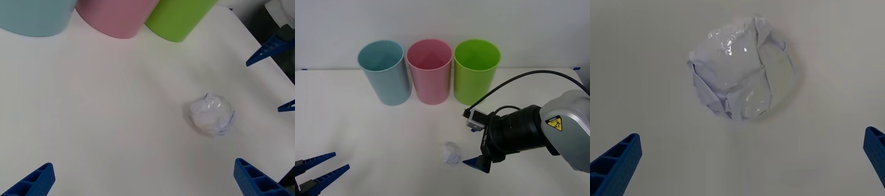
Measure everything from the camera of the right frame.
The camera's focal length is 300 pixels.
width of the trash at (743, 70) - 71 mm
